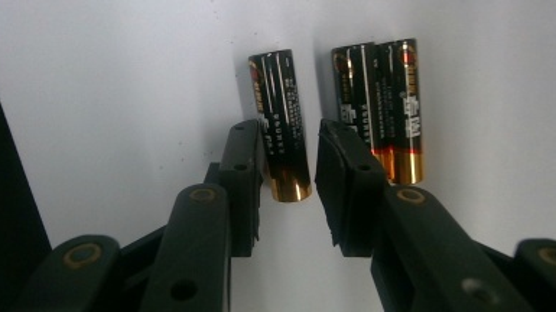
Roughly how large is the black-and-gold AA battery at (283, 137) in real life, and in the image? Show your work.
Real size ≈ 4.7 cm
Endpoints: (269, 52), (295, 202)
Size in pixels = √((295 − 269)² + (202 − 52)²) = 152 px
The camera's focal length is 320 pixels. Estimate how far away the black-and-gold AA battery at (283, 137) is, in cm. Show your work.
Depth = focal length × real size ÷ size in pixels = 320 × 4.7 ÷ 152 = 9.9 cm
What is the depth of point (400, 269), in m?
0.061
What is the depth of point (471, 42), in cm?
11.5
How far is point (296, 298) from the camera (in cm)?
12.9
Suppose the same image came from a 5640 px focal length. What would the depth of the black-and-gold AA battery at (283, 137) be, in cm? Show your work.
Depth = focal length × real size ÷ size in pixels = 5640 × 4.7 ÷ 152 = 174.4 cm
